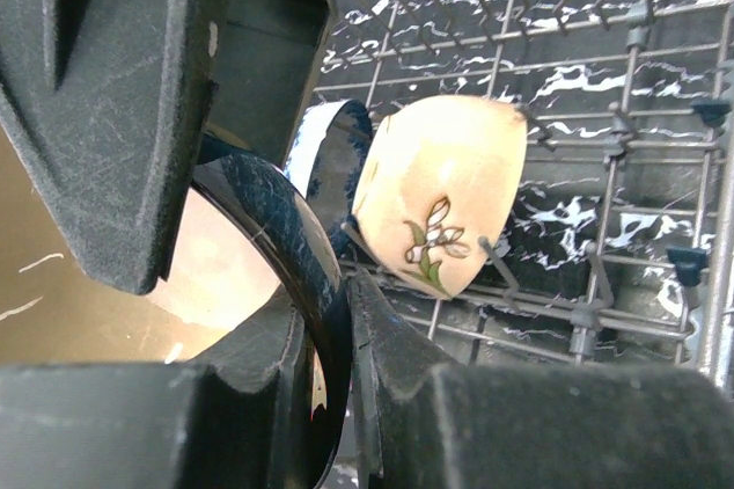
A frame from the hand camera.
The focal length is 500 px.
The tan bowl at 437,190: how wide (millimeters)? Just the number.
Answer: 79
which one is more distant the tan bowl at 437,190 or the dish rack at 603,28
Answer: dish rack
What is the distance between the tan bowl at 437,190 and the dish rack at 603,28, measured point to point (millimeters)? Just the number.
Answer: 222
